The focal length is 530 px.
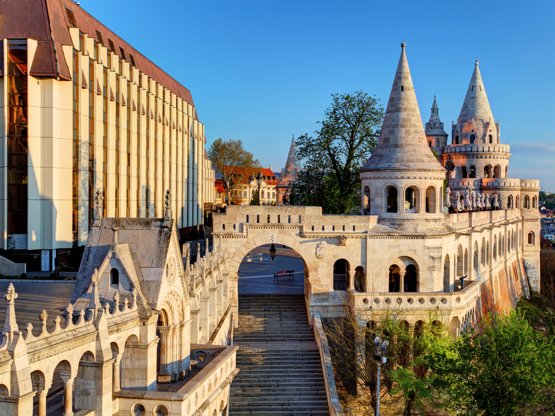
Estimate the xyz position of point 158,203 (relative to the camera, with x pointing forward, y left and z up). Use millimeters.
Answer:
(48193, 10778, 454)

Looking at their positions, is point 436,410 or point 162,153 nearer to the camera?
point 436,410

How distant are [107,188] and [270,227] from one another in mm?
14699

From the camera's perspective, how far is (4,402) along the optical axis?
890 cm

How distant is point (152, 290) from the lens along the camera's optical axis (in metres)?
13.2

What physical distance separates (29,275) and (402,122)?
21.7 meters

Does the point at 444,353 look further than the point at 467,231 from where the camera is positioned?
No

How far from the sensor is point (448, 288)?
29945mm

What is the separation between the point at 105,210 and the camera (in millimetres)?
36491

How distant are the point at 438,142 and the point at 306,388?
48861 millimetres

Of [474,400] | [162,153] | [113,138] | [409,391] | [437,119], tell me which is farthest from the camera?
[437,119]

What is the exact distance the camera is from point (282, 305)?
30.5 meters

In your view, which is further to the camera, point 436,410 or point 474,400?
point 436,410

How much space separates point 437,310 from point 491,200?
3154 centimetres

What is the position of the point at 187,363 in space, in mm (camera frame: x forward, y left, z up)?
(15203, 2579, -4463)

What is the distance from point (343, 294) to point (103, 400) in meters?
19.0

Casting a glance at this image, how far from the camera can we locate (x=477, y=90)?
58.2 metres

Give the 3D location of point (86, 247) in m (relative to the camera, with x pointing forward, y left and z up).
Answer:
(13.35, 4.80, -0.99)

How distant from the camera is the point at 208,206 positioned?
78.3 meters

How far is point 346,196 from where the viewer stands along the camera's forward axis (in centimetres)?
4144

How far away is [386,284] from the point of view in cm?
2833

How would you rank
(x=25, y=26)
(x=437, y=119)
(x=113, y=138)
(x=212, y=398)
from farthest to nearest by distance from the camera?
(x=437, y=119) → (x=113, y=138) → (x=25, y=26) → (x=212, y=398)

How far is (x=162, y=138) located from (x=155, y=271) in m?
37.7
